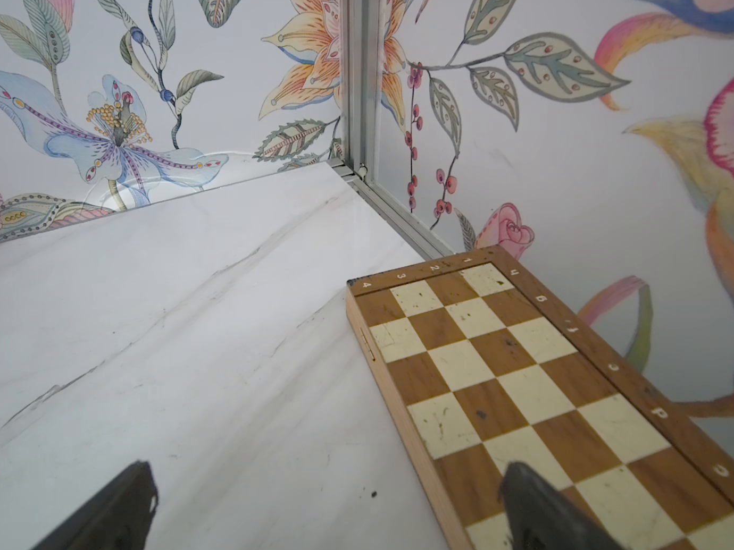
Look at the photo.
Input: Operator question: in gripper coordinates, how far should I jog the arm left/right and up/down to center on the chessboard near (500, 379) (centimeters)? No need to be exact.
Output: You'd move 9 cm right and 4 cm down.
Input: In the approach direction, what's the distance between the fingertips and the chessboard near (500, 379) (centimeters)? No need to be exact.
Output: 8 cm from the fingertips.
